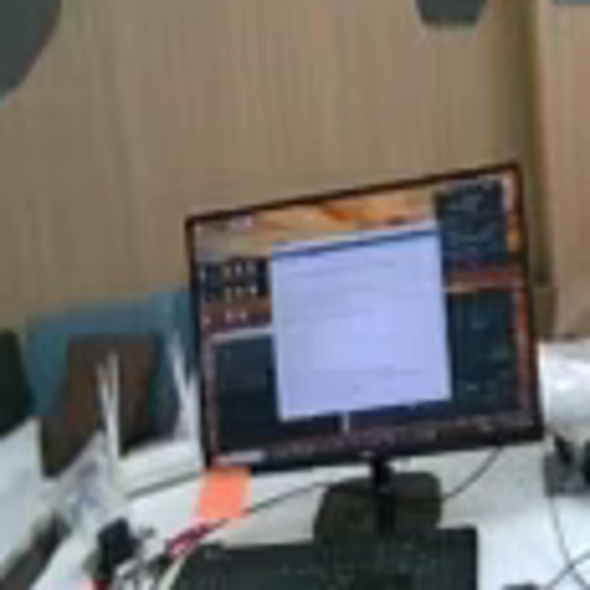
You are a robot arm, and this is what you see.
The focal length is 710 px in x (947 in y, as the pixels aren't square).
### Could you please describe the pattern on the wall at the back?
Faint vertical wood-like grain

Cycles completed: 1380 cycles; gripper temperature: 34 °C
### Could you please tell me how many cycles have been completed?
1380 cycles have been completed.

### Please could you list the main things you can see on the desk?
Monitor, keyboard, cables, orange paper note

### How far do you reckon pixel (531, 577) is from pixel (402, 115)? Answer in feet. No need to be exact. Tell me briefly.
~6 ft

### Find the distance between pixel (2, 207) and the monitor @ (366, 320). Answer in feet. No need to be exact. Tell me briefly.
approx 7 ft

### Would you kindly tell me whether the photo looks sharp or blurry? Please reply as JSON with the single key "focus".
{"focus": "blurry"}

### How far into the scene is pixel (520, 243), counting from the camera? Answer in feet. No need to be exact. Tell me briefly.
Close to 3 ft.

